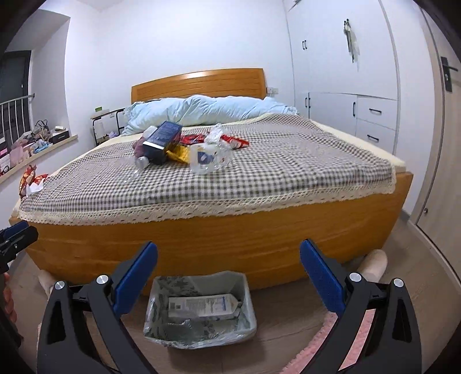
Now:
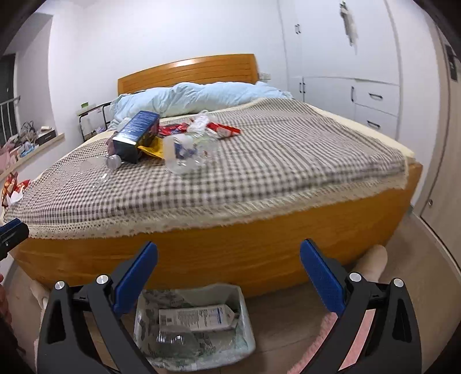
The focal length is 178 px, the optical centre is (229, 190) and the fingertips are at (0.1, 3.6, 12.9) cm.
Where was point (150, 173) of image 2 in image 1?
[177, 173]
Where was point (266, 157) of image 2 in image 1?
[269, 164]
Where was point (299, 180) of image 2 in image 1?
[295, 182]
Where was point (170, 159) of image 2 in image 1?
[193, 163]
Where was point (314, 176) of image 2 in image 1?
[307, 180]
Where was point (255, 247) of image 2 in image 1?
[259, 237]
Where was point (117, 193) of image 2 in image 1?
[149, 186]
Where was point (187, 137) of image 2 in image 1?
[210, 146]
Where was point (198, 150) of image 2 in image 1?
[217, 157]
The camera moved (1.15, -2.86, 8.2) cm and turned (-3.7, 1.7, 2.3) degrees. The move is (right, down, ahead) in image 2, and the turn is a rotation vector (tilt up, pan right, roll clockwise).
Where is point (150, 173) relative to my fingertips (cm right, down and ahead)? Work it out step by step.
Match in image 1: (177, 173)
Lens distortion: too large to triangulate
Depth by eye: about 30.0 cm
Right of the camera: about -14.2 cm
Down from the camera: about -3.2 cm
Offset = (right, down, depth) - fingertips = (-14.2, -3.2, 30.0) - (0.1, 3.6, 12.9) = (-14.3, -6.8, 17.1) cm
Between the fingers? no
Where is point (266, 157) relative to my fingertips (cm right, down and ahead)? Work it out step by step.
Match in image 1: (269, 164)
Lens distortion: small
With the camera's turn undone = (269, 164) rotated by (3.7, -1.7, -2.3) degrees = (263, 151)
Parallax in y = 151 - 157 = -6 px, too small to triangulate
Depth by eye: about 32.9 cm
Right of the camera: about 7.0 cm
Down from the camera: about -6.3 cm
Offset = (right, down, depth) - fingertips = (7.0, -6.3, 32.9) - (0.1, 3.6, 12.9) = (6.9, -9.9, 20.0) cm
Between the fingers? no
